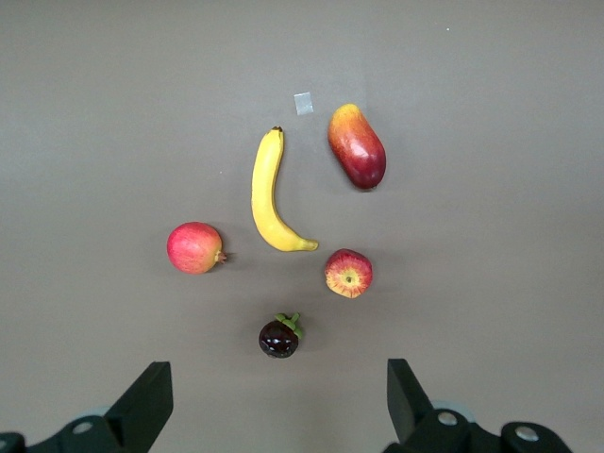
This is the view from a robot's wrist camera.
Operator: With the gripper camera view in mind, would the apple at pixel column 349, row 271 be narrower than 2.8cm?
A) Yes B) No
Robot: B)
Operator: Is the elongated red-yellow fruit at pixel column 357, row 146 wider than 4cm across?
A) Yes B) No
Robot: A)
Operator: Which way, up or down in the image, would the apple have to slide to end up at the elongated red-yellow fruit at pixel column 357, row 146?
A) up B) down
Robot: A)
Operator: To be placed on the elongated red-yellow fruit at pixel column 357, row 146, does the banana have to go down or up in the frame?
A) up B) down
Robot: A)
